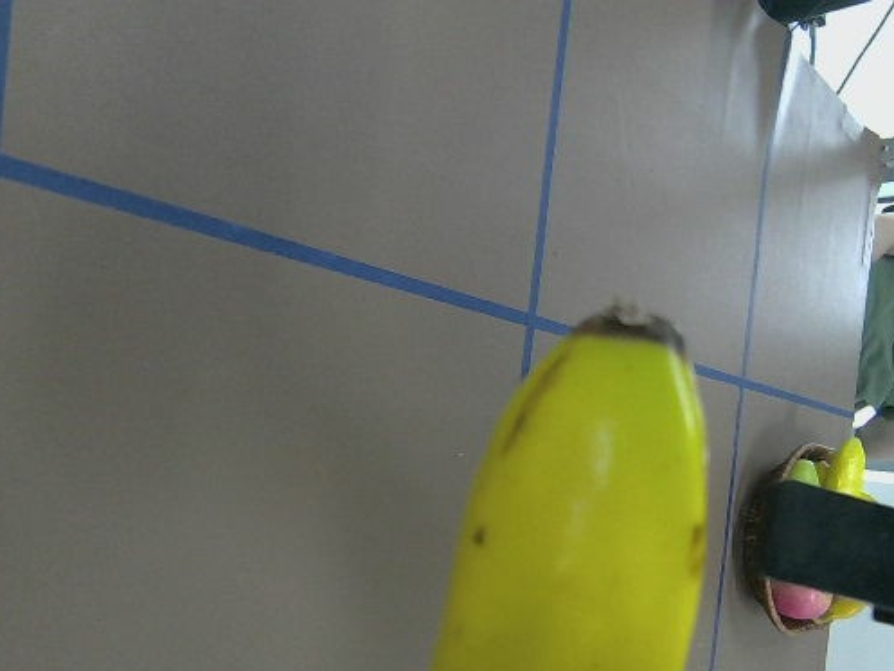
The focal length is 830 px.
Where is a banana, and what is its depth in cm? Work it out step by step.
Pixel: (571, 612)
Edges: (454, 571), (693, 623)
Apparent size = √((693 − 454)² + (623 − 571)²) = 245 px
True size ≈ 4.1 cm
Distance from the camera = focal length × true size ÷ apparent size = 830 × 4.1 ÷ 245 = 13.9 cm
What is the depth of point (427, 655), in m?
0.590
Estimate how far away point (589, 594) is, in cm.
13.1
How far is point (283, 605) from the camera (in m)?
0.493
